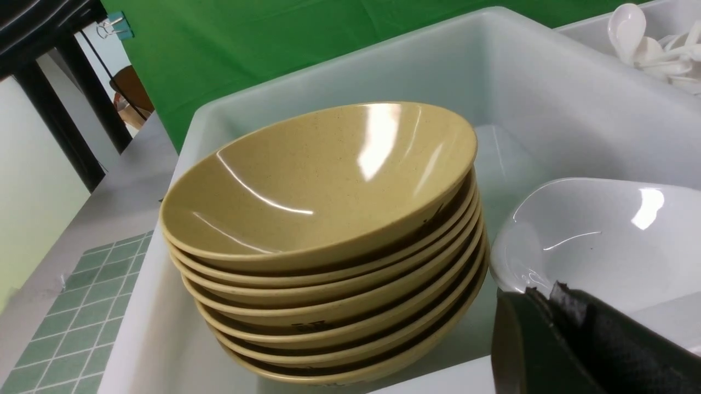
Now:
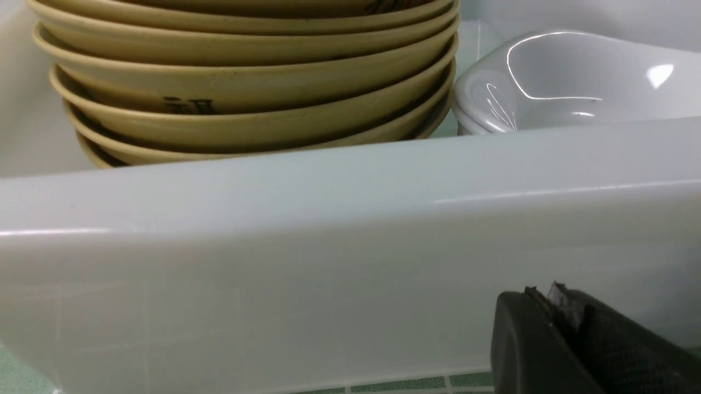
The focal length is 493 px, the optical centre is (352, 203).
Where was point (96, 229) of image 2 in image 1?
out of view
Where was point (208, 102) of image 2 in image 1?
[322, 321]
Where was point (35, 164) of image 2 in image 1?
[200, 369]
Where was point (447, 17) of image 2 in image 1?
[470, 212]
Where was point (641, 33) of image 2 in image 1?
[631, 147]
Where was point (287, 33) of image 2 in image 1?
[367, 271]
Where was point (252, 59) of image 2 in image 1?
[348, 293]
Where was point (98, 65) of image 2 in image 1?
[247, 313]
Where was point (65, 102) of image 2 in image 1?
[220, 328]
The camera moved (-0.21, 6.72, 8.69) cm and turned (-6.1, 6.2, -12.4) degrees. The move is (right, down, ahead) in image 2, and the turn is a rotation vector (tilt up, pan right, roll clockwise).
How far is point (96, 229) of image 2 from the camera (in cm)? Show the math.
In image 1: out of view, so can't triangulate
Depth ≈ 11.2 cm
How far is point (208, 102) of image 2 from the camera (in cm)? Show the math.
In image 1: (322, 321)
Lens distortion: small
With the camera's turn undone = (322, 321) rotated by (6.1, -6.2, 12.4) degrees = (250, 254)
Disparity in y = 254 − 102 = 152 px
Pixels from centre = 254 − 203 = 51 px
Depth = (focal length × move down − pixels from centre × move ahead) / disparity = (493 × 6.72 − 51 × 8.69) / 152 = (3312.96 − 443.19) / 152 = 2869.77 / 152 = 18.9 cm
